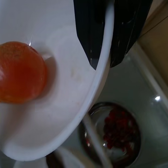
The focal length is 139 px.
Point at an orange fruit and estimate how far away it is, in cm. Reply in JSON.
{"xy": [12, 72], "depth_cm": 12.2}
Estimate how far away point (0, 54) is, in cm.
12.4
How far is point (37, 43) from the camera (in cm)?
16.6
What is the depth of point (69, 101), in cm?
12.9
